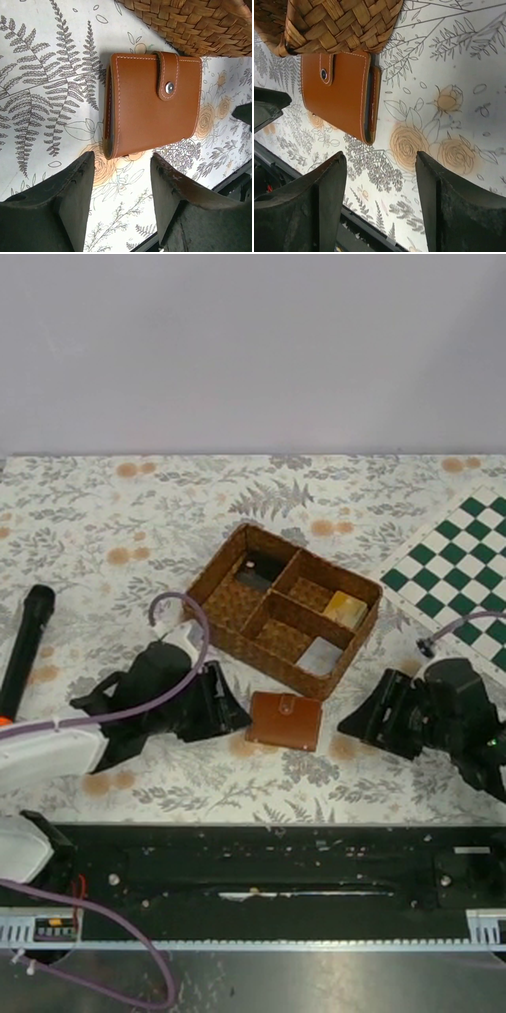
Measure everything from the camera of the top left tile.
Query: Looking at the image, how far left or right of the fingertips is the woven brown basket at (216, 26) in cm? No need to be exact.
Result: Right: 6 centimetres
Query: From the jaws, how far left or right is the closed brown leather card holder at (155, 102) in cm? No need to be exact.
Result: Right: 3 centimetres
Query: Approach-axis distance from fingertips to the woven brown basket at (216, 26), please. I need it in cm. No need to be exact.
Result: 6 centimetres
